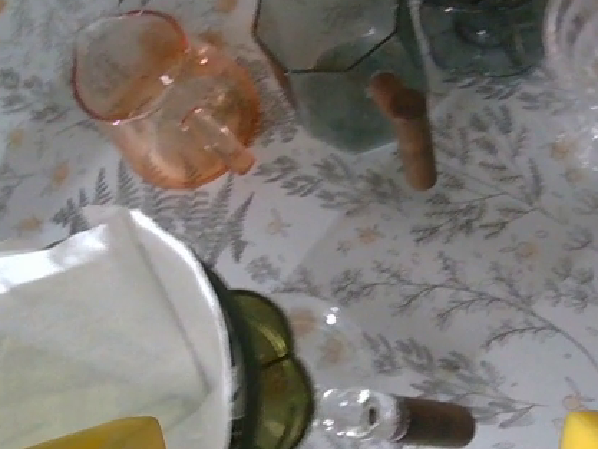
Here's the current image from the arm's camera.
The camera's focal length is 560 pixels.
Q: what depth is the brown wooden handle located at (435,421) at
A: 24.8 cm
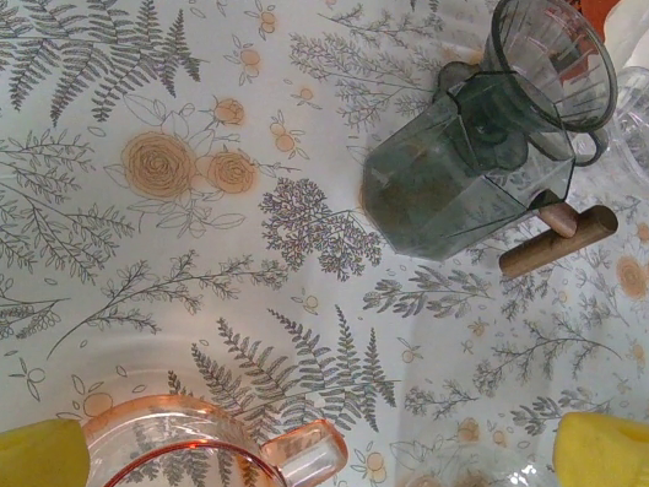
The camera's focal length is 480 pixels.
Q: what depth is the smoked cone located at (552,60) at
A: 35.5 cm
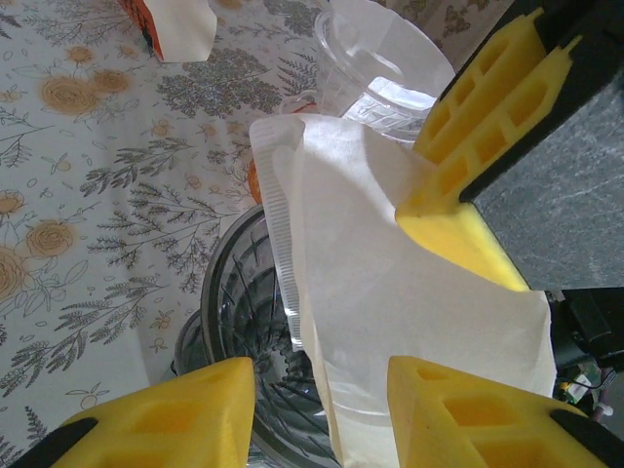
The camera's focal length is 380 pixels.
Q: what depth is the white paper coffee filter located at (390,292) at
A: 12.3 cm
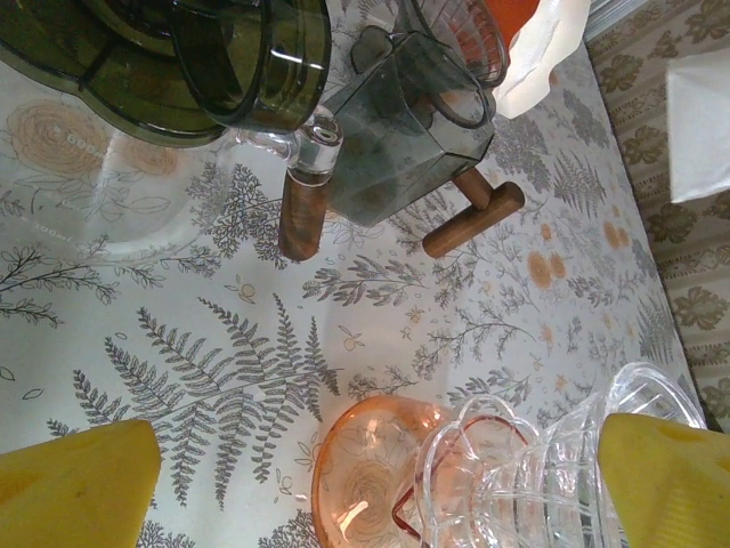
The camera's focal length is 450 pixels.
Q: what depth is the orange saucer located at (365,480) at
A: 26.3 cm
